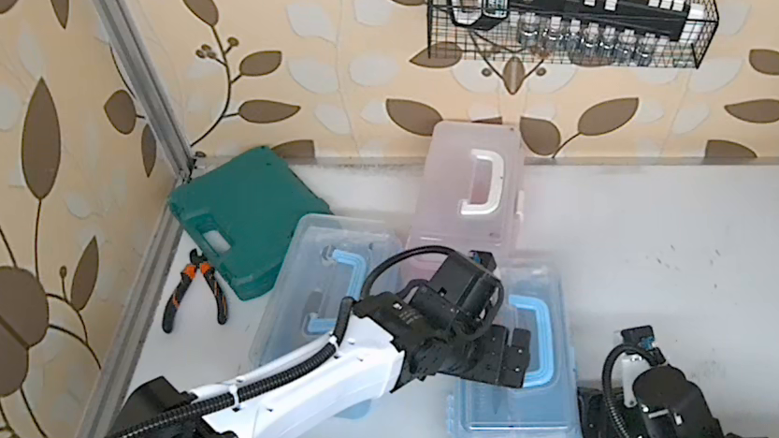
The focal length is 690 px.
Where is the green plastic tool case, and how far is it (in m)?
(255, 202), 1.112 m
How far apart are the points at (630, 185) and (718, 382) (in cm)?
38.1
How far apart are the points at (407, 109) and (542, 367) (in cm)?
54.0
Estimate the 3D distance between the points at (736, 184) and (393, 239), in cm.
61.9
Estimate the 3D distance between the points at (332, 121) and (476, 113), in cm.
25.1
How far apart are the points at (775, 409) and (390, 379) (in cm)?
60.2
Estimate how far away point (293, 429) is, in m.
0.514
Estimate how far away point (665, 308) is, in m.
1.081
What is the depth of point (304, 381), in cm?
52.0
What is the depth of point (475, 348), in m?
0.745
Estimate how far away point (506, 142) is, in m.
1.098
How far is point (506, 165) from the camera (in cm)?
105.9
